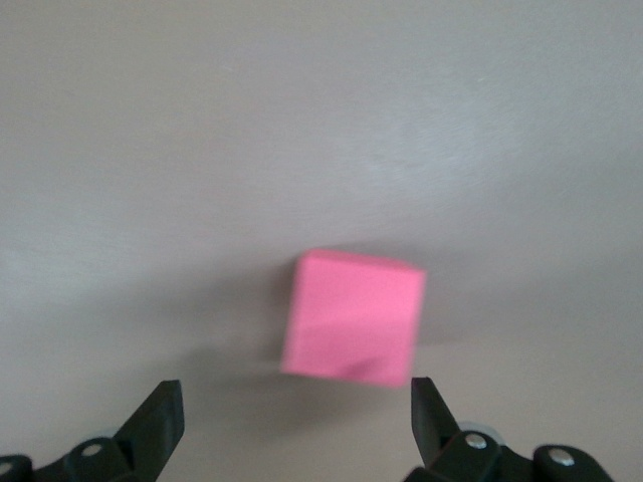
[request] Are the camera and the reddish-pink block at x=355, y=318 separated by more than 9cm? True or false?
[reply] True
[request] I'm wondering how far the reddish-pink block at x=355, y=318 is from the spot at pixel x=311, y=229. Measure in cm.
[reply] 7.5cm
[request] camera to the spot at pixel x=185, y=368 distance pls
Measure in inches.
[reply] 9.9in
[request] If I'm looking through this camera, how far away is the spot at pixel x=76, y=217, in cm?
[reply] 24.7cm
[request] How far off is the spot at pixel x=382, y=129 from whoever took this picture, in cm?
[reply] 23.9cm
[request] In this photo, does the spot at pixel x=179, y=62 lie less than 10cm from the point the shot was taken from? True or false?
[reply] False
